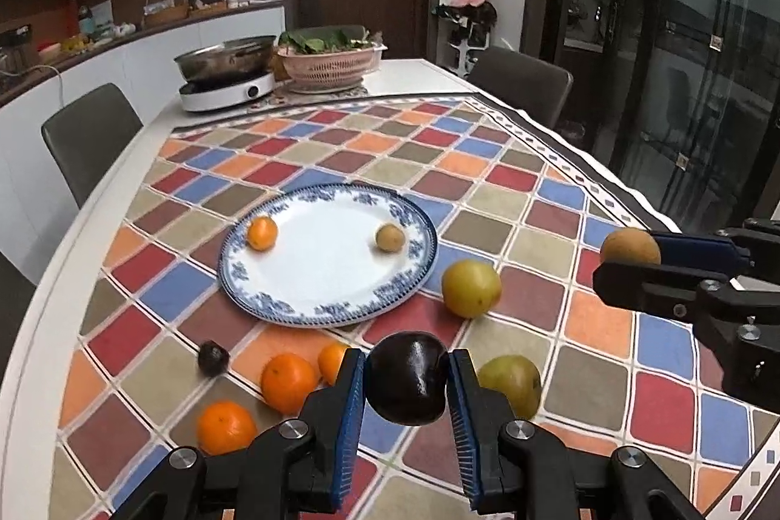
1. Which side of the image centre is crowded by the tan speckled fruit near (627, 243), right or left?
Right.
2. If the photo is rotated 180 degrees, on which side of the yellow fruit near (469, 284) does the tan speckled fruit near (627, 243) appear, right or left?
Left.
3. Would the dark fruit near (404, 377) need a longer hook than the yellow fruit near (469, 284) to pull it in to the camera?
No.
